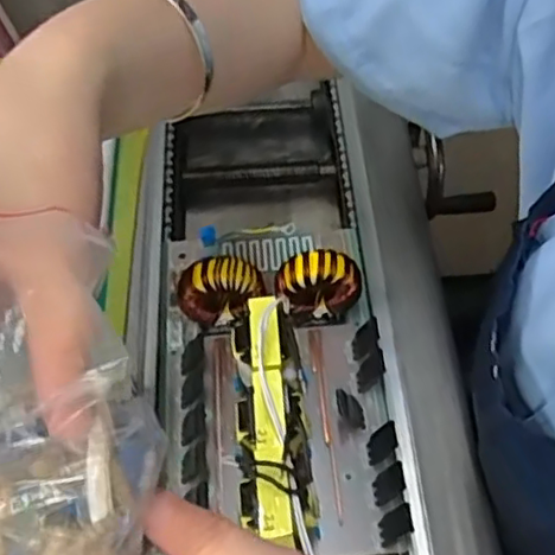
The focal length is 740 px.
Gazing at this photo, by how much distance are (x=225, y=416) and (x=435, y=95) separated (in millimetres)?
217

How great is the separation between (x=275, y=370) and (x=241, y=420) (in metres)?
0.032

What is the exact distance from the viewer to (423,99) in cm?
35.3

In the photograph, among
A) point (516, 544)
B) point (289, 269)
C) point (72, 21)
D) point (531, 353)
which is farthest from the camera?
point (289, 269)

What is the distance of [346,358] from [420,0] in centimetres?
21.9

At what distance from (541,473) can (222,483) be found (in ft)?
0.623

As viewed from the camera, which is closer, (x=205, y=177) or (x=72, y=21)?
(x=72, y=21)

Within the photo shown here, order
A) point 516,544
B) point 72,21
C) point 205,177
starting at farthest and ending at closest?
point 205,177 > point 516,544 > point 72,21

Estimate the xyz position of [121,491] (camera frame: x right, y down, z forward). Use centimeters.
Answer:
(-4.3, 6.0, 20.5)

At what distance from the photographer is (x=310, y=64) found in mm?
398

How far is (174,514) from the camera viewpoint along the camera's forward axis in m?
0.212

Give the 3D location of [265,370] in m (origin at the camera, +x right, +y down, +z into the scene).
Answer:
(-0.007, 0.050, 0.395)

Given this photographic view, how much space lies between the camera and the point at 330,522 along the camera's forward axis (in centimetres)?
39.2

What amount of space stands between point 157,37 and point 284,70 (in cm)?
12.3

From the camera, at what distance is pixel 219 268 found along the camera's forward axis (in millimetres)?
437

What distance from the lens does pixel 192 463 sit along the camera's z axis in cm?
40.6

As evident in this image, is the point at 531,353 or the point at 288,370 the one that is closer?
the point at 531,353

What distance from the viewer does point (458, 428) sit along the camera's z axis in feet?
1.335

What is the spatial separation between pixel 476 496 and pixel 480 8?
0.242 metres

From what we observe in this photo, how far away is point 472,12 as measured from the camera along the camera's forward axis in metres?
0.303

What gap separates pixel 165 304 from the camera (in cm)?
48.8

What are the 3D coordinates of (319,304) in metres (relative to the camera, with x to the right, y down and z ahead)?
(0.026, 0.017, 0.459)
